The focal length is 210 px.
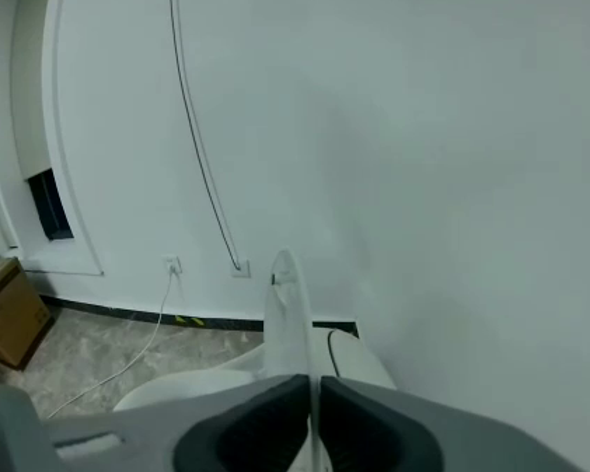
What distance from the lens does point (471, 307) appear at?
0.326m

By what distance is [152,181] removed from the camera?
2.664ft

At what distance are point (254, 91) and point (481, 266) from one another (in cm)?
81.9

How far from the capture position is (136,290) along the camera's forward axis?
1.051m

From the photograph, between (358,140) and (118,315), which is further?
(118,315)

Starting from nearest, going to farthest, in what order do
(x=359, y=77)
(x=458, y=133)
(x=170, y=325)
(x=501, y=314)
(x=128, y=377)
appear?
1. (x=501, y=314)
2. (x=458, y=133)
3. (x=359, y=77)
4. (x=128, y=377)
5. (x=170, y=325)

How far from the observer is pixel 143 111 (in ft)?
2.287

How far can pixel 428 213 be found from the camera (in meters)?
0.501

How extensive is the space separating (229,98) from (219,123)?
9.4 cm

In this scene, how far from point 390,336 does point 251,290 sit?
2.193ft

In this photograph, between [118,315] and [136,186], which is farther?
[118,315]

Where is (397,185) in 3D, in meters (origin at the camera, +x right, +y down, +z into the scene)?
(0.363, -0.190, 0.716)

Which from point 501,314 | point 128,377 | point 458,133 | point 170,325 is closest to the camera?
point 501,314

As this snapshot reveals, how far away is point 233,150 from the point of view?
76.2 cm

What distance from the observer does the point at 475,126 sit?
1.058 feet

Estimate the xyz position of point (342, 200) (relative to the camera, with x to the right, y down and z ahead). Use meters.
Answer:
(0.184, -0.140, 0.821)

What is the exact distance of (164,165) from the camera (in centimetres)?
78.6

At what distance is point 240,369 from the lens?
460 mm

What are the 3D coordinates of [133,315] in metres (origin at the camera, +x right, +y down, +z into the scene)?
(-1.022, 0.460, 1.108)

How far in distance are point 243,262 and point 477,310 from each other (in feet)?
2.857

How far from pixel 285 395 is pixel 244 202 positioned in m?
0.812

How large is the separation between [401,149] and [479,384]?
701 millimetres

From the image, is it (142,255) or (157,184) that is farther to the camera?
(142,255)
